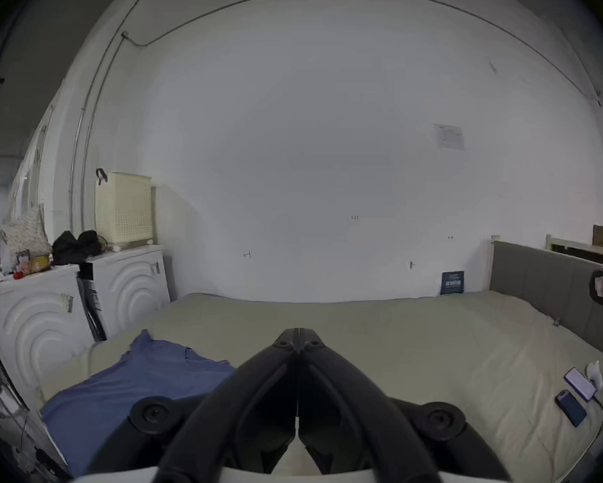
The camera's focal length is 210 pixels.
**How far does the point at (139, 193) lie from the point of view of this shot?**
about 1.094 meters

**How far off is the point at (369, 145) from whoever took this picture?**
about 1.058 meters

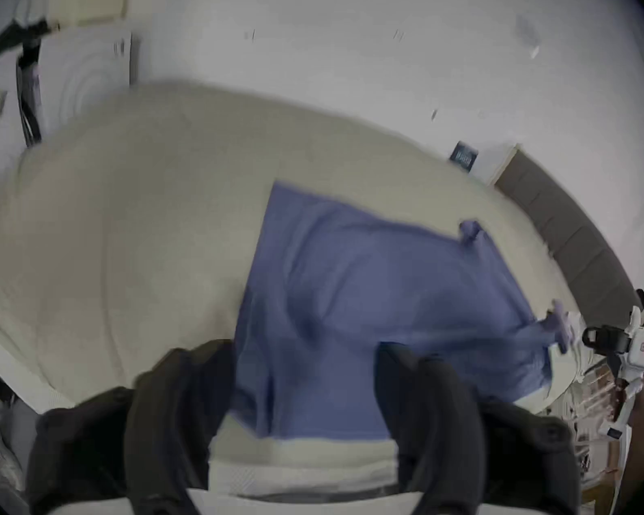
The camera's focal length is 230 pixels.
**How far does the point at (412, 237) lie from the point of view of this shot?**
about 0.407 meters

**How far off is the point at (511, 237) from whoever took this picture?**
about 0.664 meters

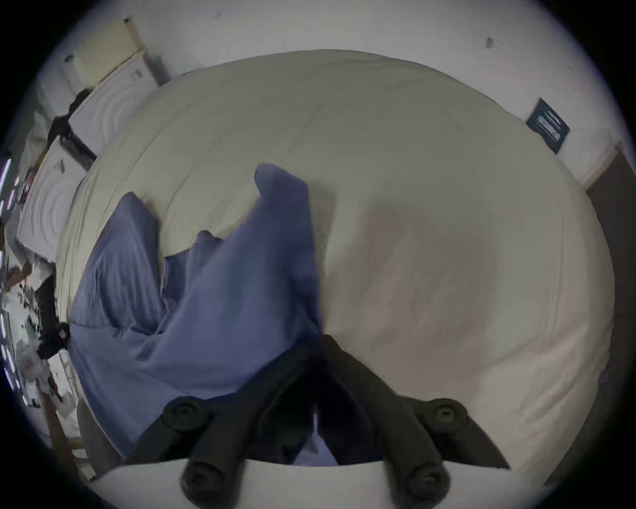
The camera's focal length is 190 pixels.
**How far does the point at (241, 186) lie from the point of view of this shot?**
about 0.210 meters

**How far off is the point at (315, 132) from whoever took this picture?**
about 0.225 meters

